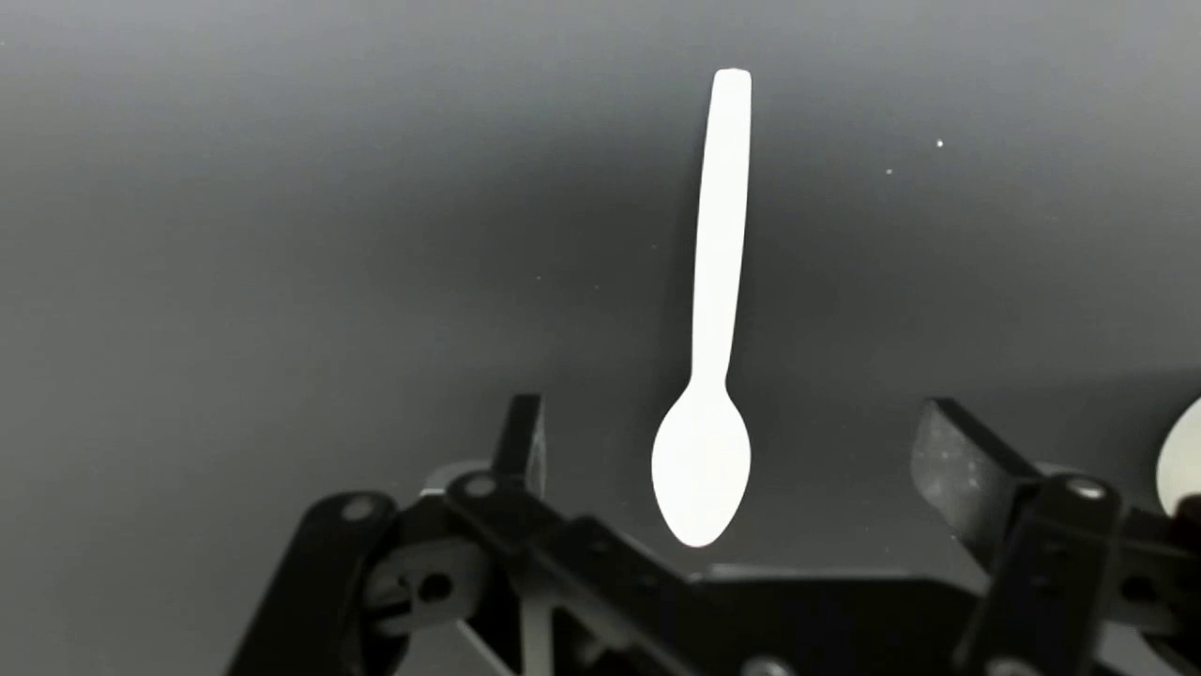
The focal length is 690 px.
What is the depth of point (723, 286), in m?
0.21
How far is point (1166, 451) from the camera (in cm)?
23.1
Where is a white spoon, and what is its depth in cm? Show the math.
Pixel: (702, 444)
Edge pixels: (689, 546), (751, 80)
Apparent size = sqrt((751 - 689)^2 + (546 - 80)^2) = 470 px
Physical size: about 15.2 cm
Distance = focal length * physical size / apparent size = 690 * 15.2 / 470 = 22.3 cm
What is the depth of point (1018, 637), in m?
0.07
